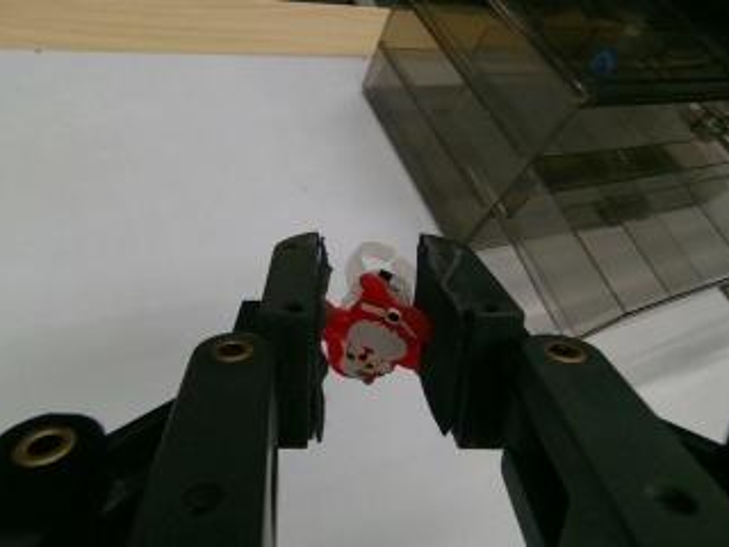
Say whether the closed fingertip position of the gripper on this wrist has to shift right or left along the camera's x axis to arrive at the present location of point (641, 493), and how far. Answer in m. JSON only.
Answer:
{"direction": "right", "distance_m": 0.025}

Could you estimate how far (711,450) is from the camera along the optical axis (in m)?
0.068

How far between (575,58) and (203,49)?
0.777 feet

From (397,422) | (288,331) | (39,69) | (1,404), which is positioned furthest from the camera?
(39,69)

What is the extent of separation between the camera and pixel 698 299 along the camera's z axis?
312 mm

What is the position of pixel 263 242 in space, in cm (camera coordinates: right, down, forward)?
(-5.0, -1.5, 23.8)

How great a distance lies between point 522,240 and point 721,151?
0.162 metres

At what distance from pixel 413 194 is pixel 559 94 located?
10.4 centimetres

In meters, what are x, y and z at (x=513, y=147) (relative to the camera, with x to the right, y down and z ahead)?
(0.066, -0.056, 0.224)

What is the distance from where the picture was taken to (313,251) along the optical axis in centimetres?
10.1

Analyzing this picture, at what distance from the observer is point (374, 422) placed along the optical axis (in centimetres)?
20.8

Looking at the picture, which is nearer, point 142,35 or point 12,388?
point 12,388

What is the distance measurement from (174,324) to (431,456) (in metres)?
0.121

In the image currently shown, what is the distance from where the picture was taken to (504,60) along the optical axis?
0.221 metres

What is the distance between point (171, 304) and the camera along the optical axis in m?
0.207

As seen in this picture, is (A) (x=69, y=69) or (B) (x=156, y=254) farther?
(A) (x=69, y=69)

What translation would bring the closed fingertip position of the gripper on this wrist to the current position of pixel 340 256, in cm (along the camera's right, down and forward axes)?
(-1.5, -1.1, 13.7)

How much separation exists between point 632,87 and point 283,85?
0.626 feet

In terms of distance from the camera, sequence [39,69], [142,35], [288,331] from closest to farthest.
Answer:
1. [288,331]
2. [39,69]
3. [142,35]

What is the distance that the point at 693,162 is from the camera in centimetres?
30.3

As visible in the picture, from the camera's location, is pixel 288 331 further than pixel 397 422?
No

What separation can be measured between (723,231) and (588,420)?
0.375 m

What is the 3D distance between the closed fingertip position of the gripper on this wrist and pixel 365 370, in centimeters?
2.3

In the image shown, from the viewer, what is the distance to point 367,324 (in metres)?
0.091

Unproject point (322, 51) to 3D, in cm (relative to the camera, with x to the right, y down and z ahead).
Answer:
(-3.2, -16.4, 36.3)

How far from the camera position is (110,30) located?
0.305 meters

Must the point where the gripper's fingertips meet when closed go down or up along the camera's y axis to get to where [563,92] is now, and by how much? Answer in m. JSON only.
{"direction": "up", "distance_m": 0.073}
